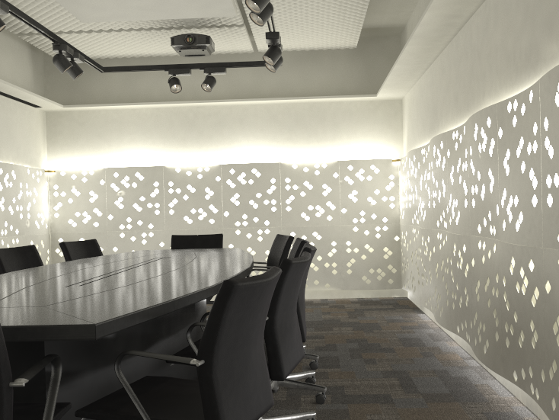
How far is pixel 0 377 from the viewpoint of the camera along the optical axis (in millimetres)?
1551

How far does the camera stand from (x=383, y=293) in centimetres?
693

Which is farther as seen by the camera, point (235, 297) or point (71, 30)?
point (71, 30)

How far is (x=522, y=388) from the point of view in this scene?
117 inches

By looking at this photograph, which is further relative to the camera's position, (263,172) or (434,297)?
(263,172)

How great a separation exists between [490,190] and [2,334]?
2.52 metres

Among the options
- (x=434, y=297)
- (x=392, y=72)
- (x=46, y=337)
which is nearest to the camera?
(x=46, y=337)

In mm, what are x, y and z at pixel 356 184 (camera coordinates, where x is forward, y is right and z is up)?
(6788, 769, 260)

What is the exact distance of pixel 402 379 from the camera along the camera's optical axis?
3633 mm

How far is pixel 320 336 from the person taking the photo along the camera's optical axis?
491 centimetres

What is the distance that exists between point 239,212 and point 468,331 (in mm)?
3355

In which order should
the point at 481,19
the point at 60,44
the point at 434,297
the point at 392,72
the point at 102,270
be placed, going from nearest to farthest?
1. the point at 102,270
2. the point at 481,19
3. the point at 60,44
4. the point at 434,297
5. the point at 392,72

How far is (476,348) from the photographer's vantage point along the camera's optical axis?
3.66 metres

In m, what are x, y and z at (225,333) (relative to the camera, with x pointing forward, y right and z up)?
(1.79, -0.14, -0.33)

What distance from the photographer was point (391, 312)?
591 cm

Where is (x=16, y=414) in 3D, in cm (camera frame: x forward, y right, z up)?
(186, -73, -57)

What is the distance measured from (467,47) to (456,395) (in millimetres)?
2049

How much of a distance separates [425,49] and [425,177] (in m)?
1.25

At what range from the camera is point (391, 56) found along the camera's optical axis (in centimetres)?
692

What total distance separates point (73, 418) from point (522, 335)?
2.03 meters

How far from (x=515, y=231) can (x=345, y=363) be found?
154 cm

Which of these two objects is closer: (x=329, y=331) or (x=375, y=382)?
(x=375, y=382)

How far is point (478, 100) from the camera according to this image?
151 inches
